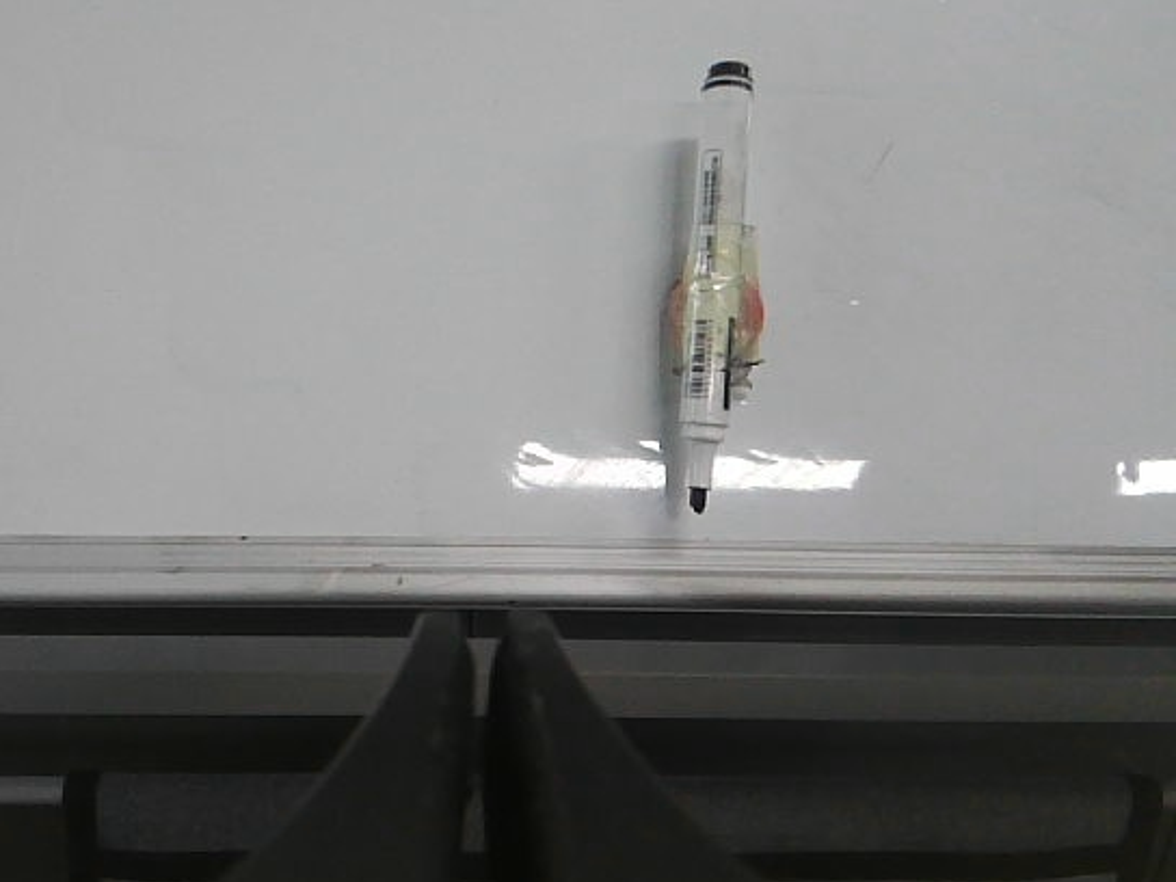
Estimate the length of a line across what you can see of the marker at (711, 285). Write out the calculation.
True span ~ 1.8 cm
Opposite edges: (683, 284), (743, 287)
Span in the image = sqrt((743 - 683)**2 + (287 - 284)**2) = 60 px
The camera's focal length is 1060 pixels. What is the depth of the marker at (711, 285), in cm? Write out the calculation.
Distance = focal length * true span / span in the image = 1060 * 1.8 / 60 = 31.8 cm
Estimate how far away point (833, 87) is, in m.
0.354
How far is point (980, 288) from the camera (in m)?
0.344
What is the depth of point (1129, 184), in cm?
35.1
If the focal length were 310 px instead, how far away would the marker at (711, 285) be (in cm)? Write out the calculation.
Distance = focal length * true span / span in the image = 310 * 1.8 / 60 = 9.3 cm
